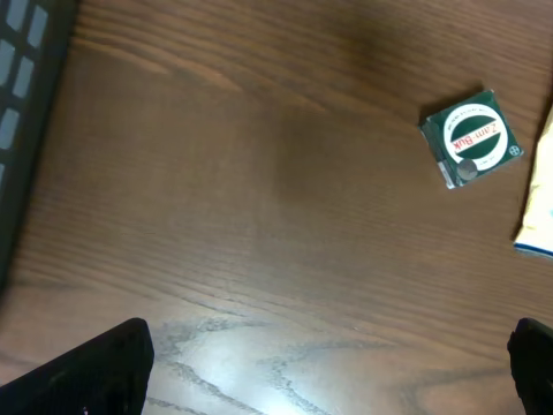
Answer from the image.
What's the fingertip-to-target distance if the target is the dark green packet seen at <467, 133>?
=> About 25.5 cm
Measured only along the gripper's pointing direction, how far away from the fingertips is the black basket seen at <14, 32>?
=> About 18.3 cm
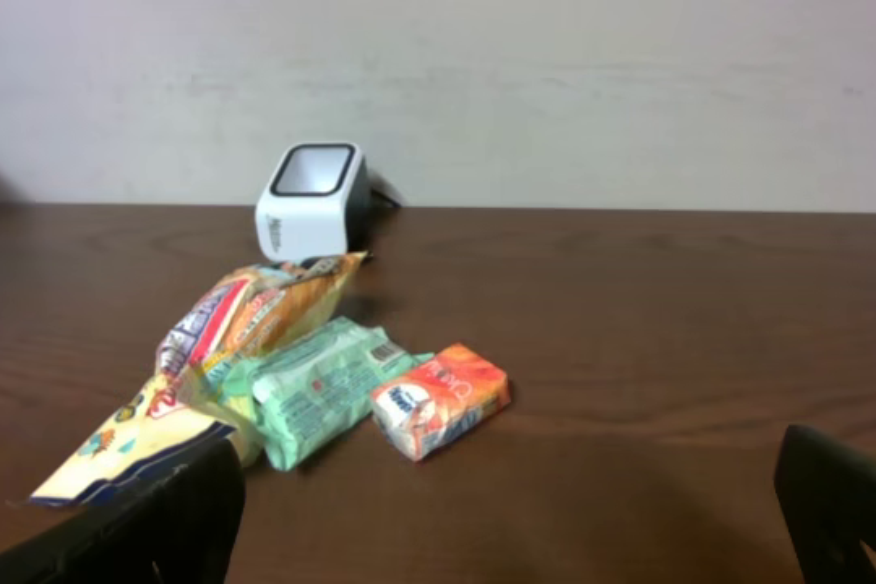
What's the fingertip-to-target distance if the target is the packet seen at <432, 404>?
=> About 21.1 cm
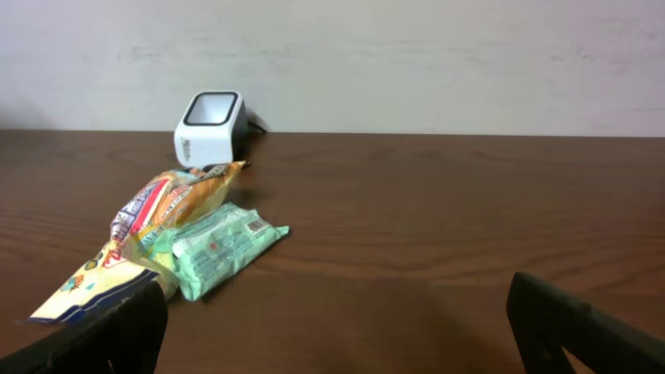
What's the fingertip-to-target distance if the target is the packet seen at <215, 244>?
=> About 24.2 cm
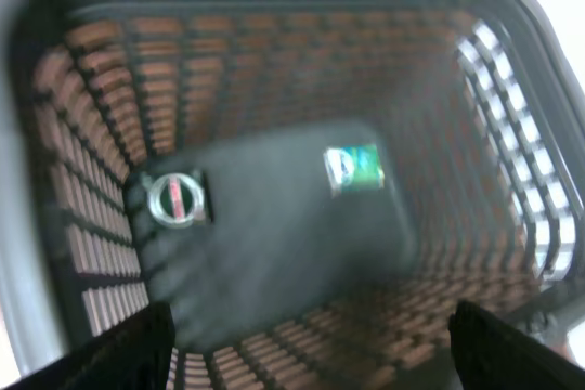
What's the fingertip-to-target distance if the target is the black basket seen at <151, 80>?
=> About 25.6 cm
